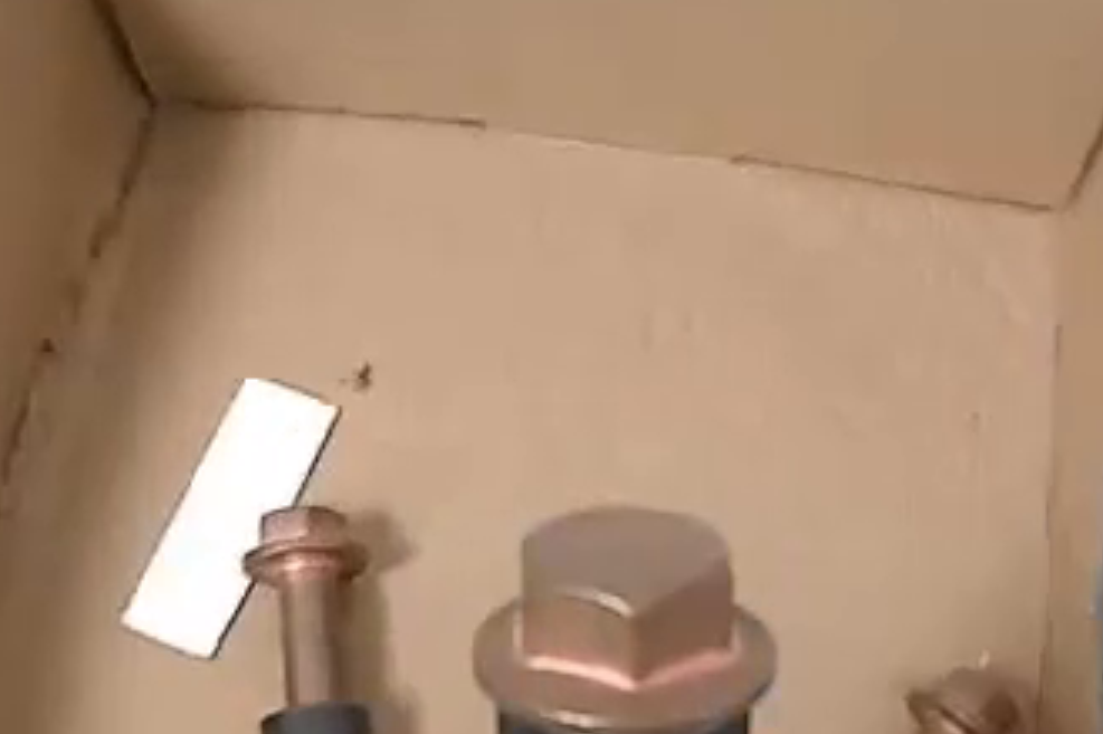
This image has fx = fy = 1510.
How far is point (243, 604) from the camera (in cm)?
26.2
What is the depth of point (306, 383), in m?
0.28
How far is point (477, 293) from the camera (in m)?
0.29
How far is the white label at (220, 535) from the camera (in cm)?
27.6
